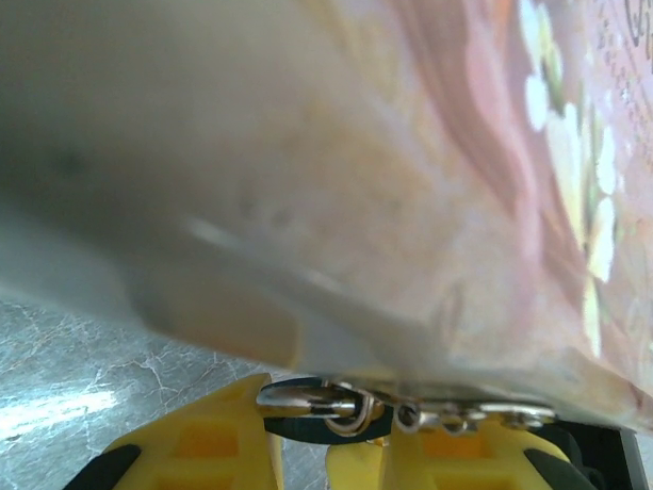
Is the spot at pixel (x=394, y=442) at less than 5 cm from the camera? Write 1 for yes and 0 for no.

0

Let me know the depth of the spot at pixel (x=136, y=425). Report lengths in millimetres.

148 mm from the camera.

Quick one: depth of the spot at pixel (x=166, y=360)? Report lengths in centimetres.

15.2 cm.

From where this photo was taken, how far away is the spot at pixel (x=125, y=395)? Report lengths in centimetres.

14.3 cm from the camera.

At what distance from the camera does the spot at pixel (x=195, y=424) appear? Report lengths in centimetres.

That's 7.1 cm.

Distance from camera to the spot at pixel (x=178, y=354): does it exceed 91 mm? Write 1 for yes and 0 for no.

1

